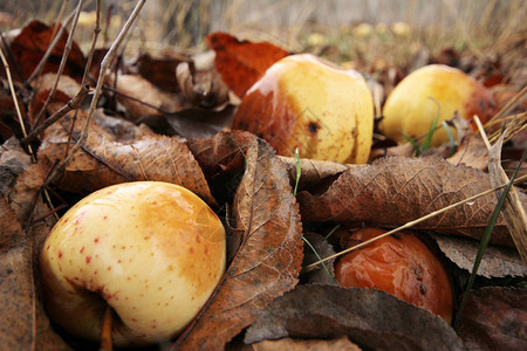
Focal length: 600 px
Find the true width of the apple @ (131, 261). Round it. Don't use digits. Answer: Seven centimetres
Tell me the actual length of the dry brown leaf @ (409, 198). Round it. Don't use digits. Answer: Nine centimetres
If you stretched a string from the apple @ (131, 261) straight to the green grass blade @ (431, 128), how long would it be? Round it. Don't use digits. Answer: Twenty-one centimetres
